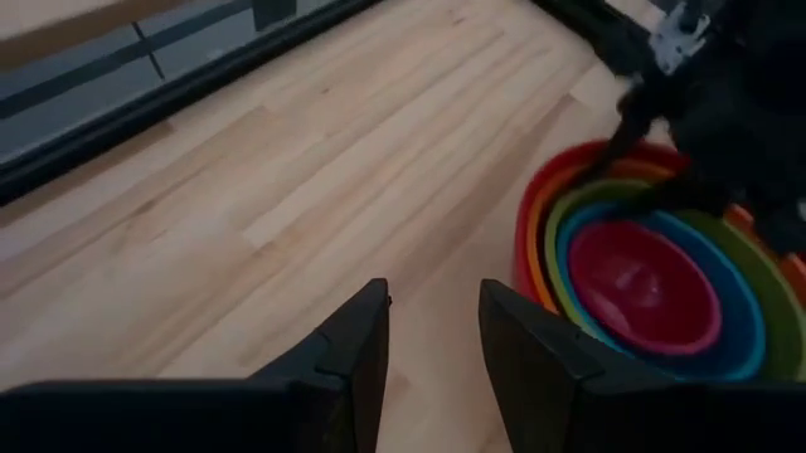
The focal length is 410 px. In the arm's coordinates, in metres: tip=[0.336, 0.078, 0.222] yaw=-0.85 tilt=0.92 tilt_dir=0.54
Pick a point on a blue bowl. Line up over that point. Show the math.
Blue bowl: pixel (732, 360)
Where the gripper would land: (352, 411)
Error right in the image ≈ 0.251 m
Error up in the image ≈ 0.026 m
Image right, in the arm's axes = (cos(yaw), sin(yaw)) = (cos(-0.85), sin(-0.85)) = (0.660, -0.751)
Image up, in the arm's axes = (-sin(yaw), cos(yaw)) = (0.751, 0.660)
Move = error right × image right + error up × image up = 0.251 × (0.660, -0.751) + 0.026 × (0.751, 0.660) = (0.185, -0.171) m
Goal = tip + move = (0.336, 0.078) + (0.185, -0.171) = (0.521, -0.093) m
Distance to move = √(0.185² + (-0.171)²) = 0.252 m
Already lined up (within 0.02 m)? 0.252 ≥ 0.02, so no
